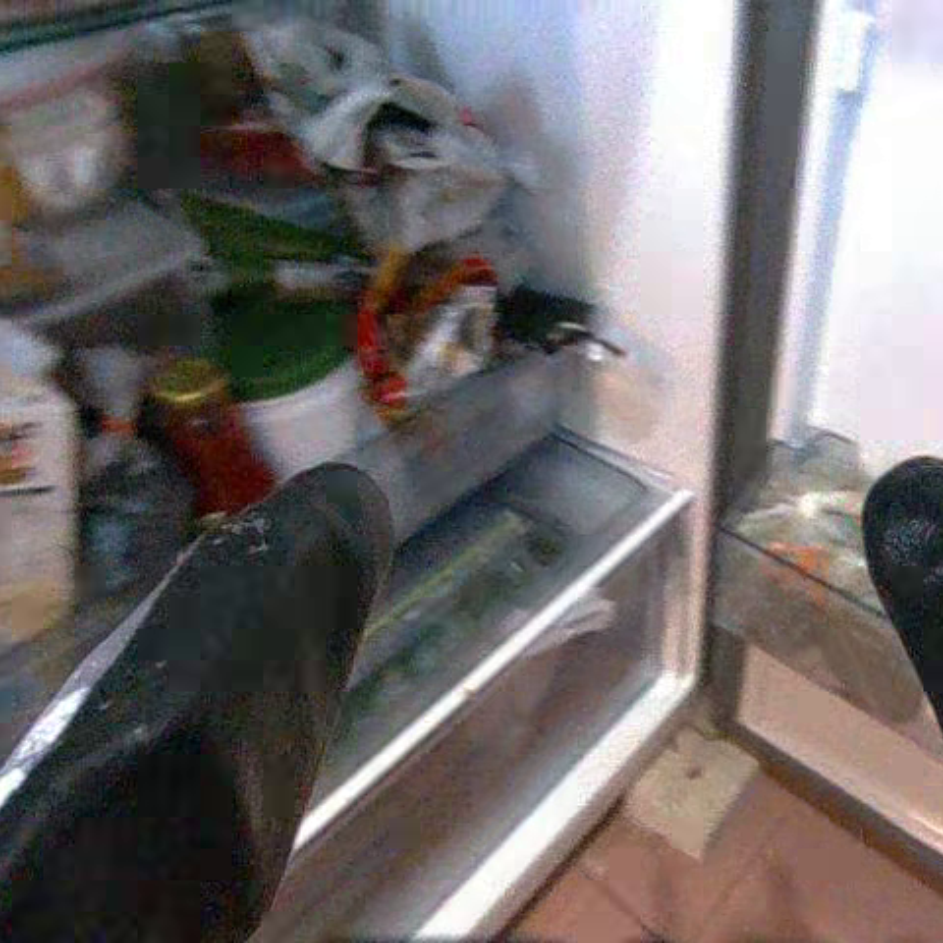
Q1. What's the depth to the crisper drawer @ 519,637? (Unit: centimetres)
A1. 55.5 centimetres

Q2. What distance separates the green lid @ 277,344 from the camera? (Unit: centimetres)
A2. 48.9 centimetres

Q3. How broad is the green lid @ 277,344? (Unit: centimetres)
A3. 7.4 centimetres

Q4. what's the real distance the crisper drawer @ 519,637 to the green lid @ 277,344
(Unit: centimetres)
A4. 24.7 centimetres

